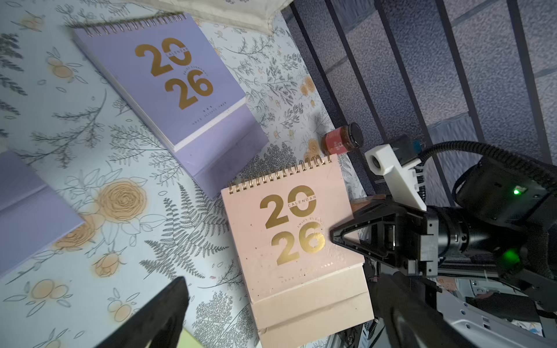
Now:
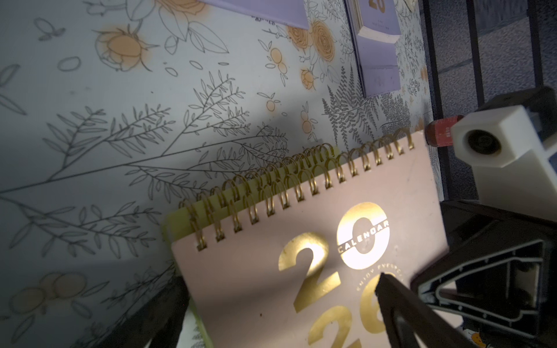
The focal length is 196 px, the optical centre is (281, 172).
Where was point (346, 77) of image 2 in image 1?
[175, 205]
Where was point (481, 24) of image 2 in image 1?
[344, 21]
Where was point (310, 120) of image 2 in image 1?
[126, 302]
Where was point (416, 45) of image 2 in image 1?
[288, 65]
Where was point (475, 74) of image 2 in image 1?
[354, 70]
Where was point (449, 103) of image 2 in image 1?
[342, 99]
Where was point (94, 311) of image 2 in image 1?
out of view
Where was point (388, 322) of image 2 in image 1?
on the gripper
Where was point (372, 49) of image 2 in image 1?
[209, 141]
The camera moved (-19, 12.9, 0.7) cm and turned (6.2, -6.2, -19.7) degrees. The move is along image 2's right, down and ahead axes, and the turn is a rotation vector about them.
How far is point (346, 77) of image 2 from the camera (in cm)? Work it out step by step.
In image 1: (175, 205)
Lens distortion: small, but non-square pixels can throw off triangulation
Estimated depth ≈ 23.8 cm
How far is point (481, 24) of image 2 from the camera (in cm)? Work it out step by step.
In image 1: (344, 21)
Lens distortion: small, but non-square pixels can throw off triangulation
Estimated depth ≈ 48.7 cm
